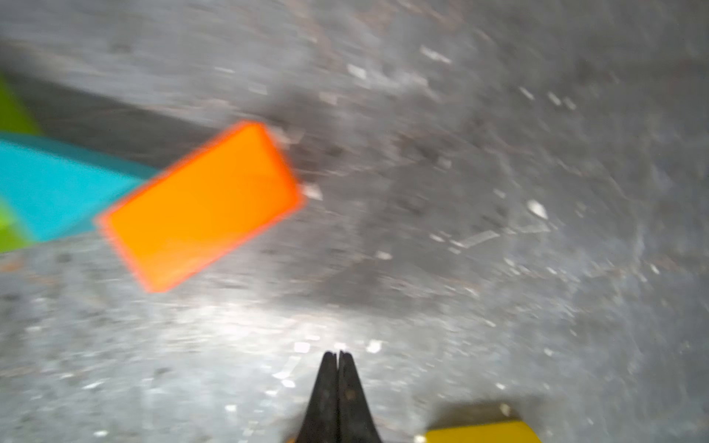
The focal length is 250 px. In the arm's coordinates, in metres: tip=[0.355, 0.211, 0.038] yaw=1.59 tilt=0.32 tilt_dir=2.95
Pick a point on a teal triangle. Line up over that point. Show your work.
Teal triangle: pixel (62, 182)
Where the gripper would land: (341, 322)
Gap right in the picture ≈ -0.088 m
Gap up in the picture ≈ 0.064 m
Picture right, in the arm's axes = (cos(yaw), sin(yaw)) = (cos(1.59), sin(1.59)) = (-0.019, 1.000)
Picture up, in the arm's axes = (-sin(yaw), cos(yaw)) = (-1.000, -0.019)
Move = gap right * picture right + gap up * picture up = -0.088 * (-0.019, 1.000) + 0.064 * (-1.000, -0.019) = (-0.062, -0.089) m
Goal = tip + move = (0.355, 0.211) + (-0.062, -0.089) = (0.293, 0.122) m
Distance to move = sqrt((-0.062)^2 + (-0.089)^2) = 0.108 m
Lined up before moving (within 0.02 m)? 0.108 >= 0.02, so no
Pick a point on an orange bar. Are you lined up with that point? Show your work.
Orange bar: pixel (227, 191)
Where the gripper would land: (341, 322)
Gap right in the picture ≈ -0.039 m
Gap up in the picture ≈ 0.061 m
Picture right, in the arm's axes = (cos(yaw), sin(yaw)) = (cos(1.59), sin(1.59)) = (-0.019, 1.000)
Picture up, in the arm's axes = (-sin(yaw), cos(yaw)) = (-1.000, -0.019)
Move = gap right * picture right + gap up * picture up = -0.039 * (-0.019, 1.000) + 0.061 * (-1.000, -0.019) = (-0.060, -0.040) m
Goal = tip + move = (0.355, 0.211) + (-0.060, -0.040) = (0.295, 0.171) m
Distance to move = sqrt((-0.060)^2 + (-0.040)^2) = 0.072 m
Lined up (within 0.02 m)? 0.072 >= 0.02, so no
